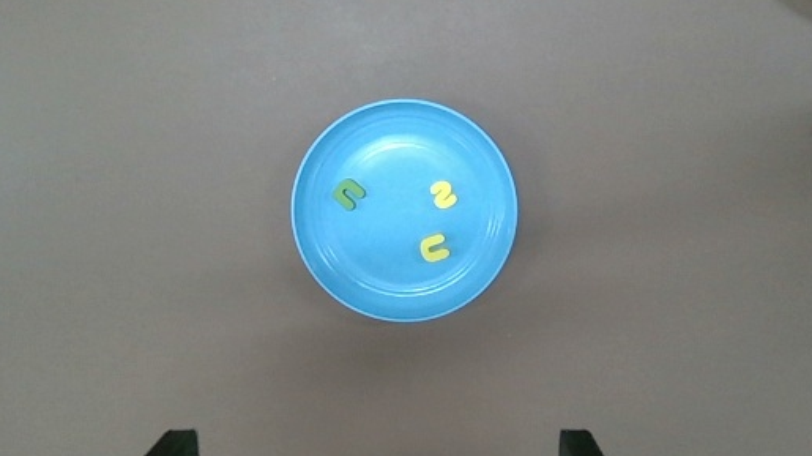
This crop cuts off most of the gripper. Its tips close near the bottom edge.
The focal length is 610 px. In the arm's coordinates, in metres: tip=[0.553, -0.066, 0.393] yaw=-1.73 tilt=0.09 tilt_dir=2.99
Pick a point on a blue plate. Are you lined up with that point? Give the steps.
Blue plate: at (406, 190)
Going straight down, the gripper lands at: (407, 203)
Gap right in the picture ≈ -0.001 m
Gap up in the picture ≈ 0.012 m
Picture right, in the arm's axes = (cos(yaw), sin(yaw)) = (cos(-1.73), sin(-1.73)) = (-0.159, -0.987)
Picture up, in the arm's axes = (-sin(yaw), cos(yaw)) = (0.987, -0.159)
Move = gap right × picture right + gap up × picture up = -0.001 × (-0.159, -0.987) + 0.012 × (0.987, -0.159) = (0.012, -0.001) m
Goal = tip + move = (0.553, -0.066) + (0.012, -0.001) = (0.565, -0.067) m
Distance to move = √(0.012² + (-0.001)²) = 0.012 m
Lined up (within 0.02 m)? 0.012 < 0.02, so yes
